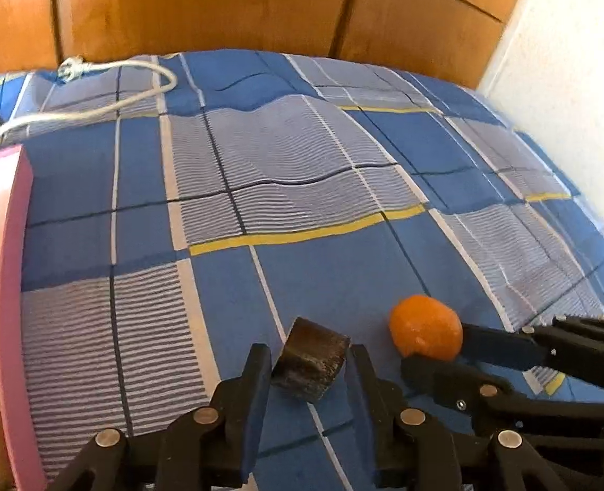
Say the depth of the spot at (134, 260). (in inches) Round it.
6 inches
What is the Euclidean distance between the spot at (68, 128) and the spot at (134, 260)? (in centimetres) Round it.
16 centimetres
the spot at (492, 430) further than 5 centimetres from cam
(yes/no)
yes
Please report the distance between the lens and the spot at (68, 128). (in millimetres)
208 millimetres
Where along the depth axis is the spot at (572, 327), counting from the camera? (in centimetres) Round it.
12 centimetres
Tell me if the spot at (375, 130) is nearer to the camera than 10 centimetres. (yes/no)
no
